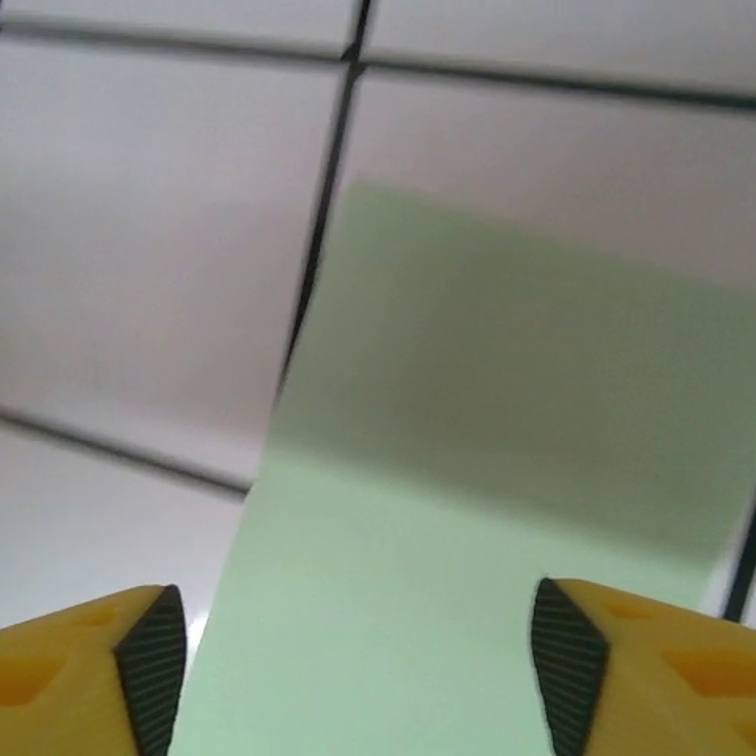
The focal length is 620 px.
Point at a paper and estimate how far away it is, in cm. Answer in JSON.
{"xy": [514, 408], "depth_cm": 13.0}
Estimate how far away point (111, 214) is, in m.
0.153
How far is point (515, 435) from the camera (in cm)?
13.0
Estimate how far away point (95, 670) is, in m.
0.066
